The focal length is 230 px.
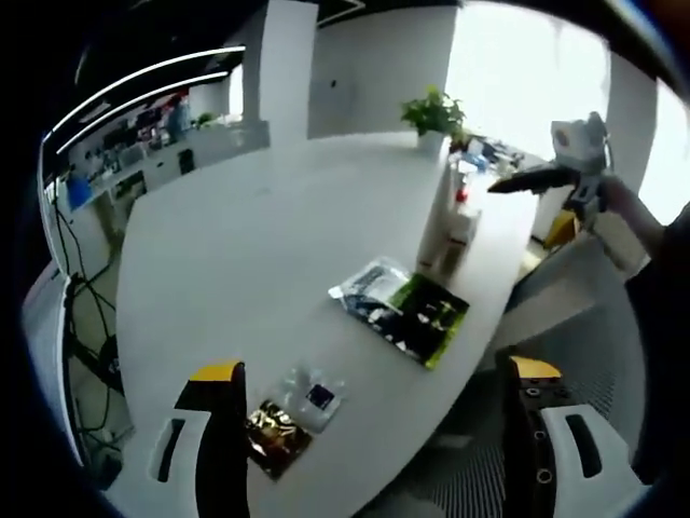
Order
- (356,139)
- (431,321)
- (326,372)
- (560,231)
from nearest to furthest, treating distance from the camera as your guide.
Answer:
(560,231) < (326,372) < (431,321) < (356,139)

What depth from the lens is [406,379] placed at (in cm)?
21.7

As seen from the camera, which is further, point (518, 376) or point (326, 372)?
point (326, 372)

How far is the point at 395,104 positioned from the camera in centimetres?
221.3

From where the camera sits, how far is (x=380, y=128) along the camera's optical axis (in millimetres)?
2507

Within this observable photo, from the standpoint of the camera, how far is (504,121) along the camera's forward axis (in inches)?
63.05

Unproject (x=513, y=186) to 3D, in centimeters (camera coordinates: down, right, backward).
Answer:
(-11.6, 21.3, -26.8)

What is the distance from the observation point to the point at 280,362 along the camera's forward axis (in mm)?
220

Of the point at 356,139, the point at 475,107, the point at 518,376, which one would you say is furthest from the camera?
the point at 475,107

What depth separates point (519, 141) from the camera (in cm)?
161.3

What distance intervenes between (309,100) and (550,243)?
313.6 cm

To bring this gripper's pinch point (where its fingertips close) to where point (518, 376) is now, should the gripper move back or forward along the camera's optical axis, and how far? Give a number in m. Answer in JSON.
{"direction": "back", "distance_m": 0.051}

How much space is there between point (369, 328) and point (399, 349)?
0.044 metres

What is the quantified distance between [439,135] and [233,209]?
3.140ft

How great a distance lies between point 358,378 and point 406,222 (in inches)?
12.96

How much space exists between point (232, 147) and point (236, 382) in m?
1.251

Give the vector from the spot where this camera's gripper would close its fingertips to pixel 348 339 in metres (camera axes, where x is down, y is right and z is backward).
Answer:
(0.033, -0.018, -0.127)

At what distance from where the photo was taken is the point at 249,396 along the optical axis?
7.21 inches

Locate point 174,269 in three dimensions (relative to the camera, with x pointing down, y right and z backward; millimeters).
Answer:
(6, -344, -302)

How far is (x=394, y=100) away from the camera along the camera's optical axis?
2.192 meters

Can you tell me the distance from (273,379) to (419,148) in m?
1.158

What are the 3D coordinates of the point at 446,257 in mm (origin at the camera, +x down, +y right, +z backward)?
(-12, 107, -293)

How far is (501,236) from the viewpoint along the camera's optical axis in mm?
459

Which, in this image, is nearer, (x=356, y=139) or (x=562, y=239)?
(x=562, y=239)

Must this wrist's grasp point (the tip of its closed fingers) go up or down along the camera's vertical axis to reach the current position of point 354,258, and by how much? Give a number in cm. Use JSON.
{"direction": "up", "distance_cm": 6.2}

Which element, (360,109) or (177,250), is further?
(360,109)

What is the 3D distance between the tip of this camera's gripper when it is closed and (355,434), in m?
0.115
